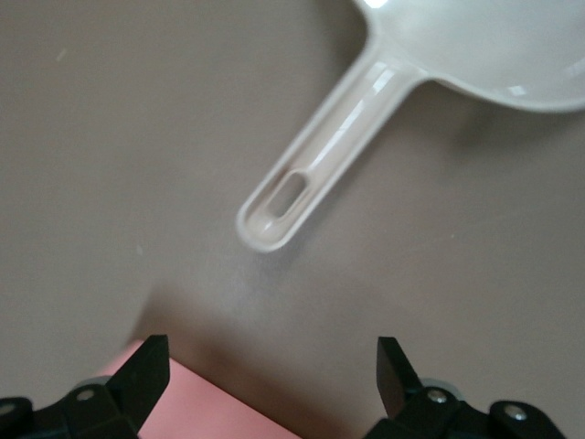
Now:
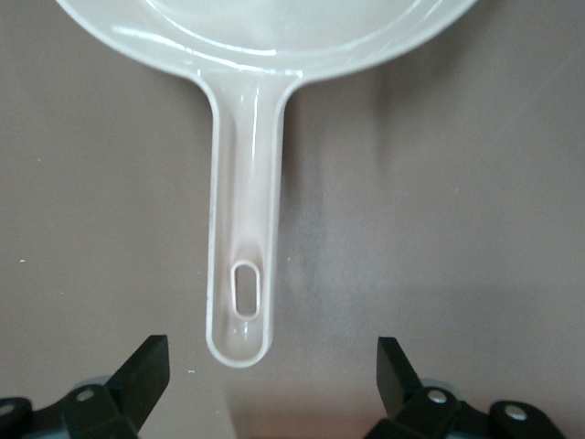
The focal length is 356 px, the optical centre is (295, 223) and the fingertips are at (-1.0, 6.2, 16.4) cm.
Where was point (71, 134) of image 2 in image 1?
out of view
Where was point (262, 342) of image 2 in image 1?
[282, 238]
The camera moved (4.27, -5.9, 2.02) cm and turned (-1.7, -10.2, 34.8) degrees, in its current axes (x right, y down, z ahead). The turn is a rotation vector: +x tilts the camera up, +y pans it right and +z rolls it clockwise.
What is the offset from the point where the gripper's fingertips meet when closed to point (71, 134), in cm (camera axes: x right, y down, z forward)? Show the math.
Same point in image 1: out of view, so can't triangulate
Depth by eye ≈ 23.8 cm
Right of the camera ≈ -15.2 cm
Down from the camera ≈ -6.0 cm
Offset = (right, down, depth) − fingertips = (-15.2, -6.0, 23.8) − (-1.0, 6.2, 16.4) = (-14.2, -12.2, 7.4) cm
If I closed now, would that point be between the fingertips? no
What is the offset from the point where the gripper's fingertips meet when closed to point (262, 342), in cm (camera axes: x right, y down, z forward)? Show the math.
Same point in image 1: (282, 238)
Lens distortion: small
With the camera's turn undone = (282, 238) rotated by (1.7, 10.2, -34.8) degrees = (350, 214)
Disparity in y = 214 − 342 = -128 px
Pixels from centre = 214 − 223 = -9 px
Depth = (focal length × move down − pixels from centre × move ahead) ÷ disparity = (356 × (-5.9) − (-9) × 2.02) ÷ (-128) = (-2100.4 − (-18.18)) ÷ (-128) = -2082.22 ÷ (-128) = 16.3 cm
Right of the camera = (x − centre x) × depth ÷ focal length = (262 − 295) × 16.3 ÷ 356 = -1.5 cm
Down from the camera = (y − centre y) × depth ÷ focal length = (342 − 223) × 16.3 ÷ 356 = 5.4 cm
Offset = (right, down, depth) − fingertips = (-1.5, 5.4, 16.3) − (-1.0, 6.2, 16.4) = (-0.5, -0.8, -0.1) cm
If I closed now, would that point be between the fingertips? yes
